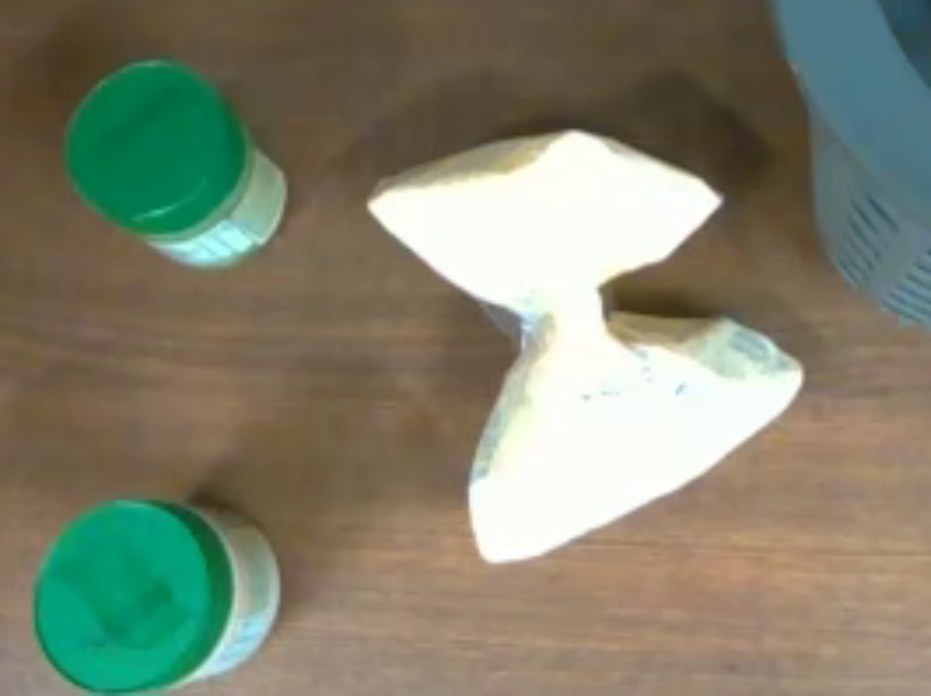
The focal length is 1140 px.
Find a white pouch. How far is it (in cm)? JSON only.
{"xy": [533, 215], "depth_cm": 44.1}
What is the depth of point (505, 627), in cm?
45.5
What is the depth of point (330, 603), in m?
0.466
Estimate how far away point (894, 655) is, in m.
0.435
